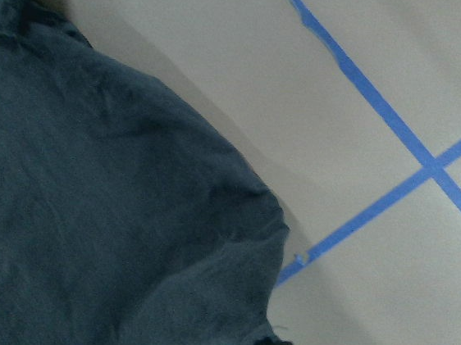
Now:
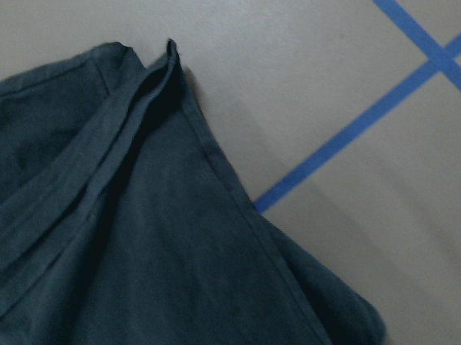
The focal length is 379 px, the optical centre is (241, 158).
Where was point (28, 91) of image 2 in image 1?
out of view
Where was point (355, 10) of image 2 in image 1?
out of view
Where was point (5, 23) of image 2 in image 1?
out of view
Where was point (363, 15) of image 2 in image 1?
out of view
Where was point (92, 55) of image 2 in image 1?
out of view
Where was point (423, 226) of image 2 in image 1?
out of view
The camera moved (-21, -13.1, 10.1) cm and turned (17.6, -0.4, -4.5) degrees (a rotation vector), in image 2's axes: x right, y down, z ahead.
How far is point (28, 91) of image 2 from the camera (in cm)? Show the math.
In image 1: out of view, so can't triangulate
Depth ≈ 28.3 cm
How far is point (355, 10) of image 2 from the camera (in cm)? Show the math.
In image 1: out of view, so can't triangulate
Depth ≈ 24.4 cm
